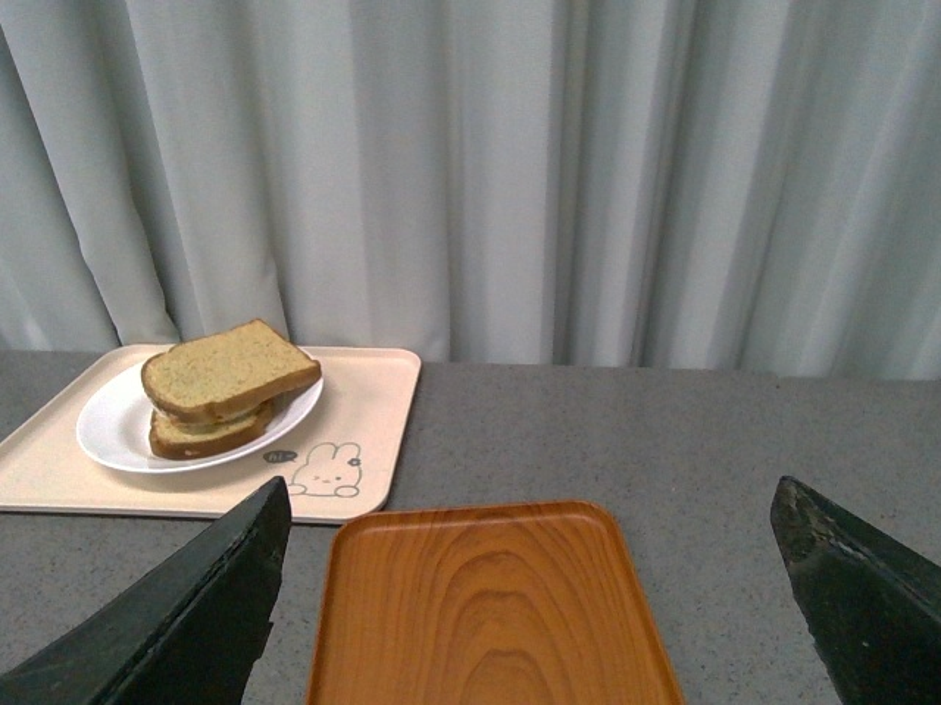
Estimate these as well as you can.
depth at the tray at pixel column 515, row 602 = 41 centimeters.
the top slice width estimate = 14 centimeters.
range to the top slice = 53 centimeters.
distance from the plate at pixel column 112, row 426 to the tray at pixel column 515, row 602 = 43 centimeters.
sensor-to-plate at pixel column 112, row 426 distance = 58 centimeters.
